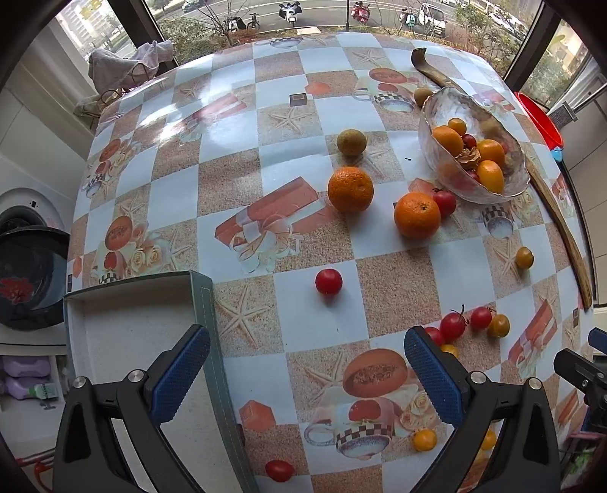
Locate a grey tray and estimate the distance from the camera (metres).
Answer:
(205, 303), 0.164 metres

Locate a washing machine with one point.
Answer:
[27, 273]

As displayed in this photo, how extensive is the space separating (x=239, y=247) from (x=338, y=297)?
0.301 feet

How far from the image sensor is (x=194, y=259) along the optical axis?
7.60 inches

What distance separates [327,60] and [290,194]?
0.753ft

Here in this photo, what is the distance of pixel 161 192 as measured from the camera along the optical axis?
0.694 ft

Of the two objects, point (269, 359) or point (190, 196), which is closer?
point (269, 359)

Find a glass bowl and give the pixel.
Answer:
(440,159)

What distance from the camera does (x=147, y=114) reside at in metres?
0.247

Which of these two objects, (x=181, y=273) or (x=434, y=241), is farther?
(x=434, y=241)

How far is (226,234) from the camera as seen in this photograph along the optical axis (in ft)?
0.641

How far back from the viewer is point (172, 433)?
154 mm

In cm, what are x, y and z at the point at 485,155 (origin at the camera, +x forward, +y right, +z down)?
(16.7, 18.2, -10.5)

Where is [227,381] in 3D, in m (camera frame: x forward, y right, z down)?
(0.170, -0.065, 0.102)

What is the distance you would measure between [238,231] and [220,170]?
0.072 meters

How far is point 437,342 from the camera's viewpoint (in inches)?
5.93

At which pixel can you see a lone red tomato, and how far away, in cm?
(329, 281), 16.7 cm

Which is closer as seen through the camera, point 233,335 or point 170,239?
point 233,335

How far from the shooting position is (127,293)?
0.183m

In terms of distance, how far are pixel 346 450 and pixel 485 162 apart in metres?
0.292

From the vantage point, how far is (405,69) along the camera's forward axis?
0.231 meters
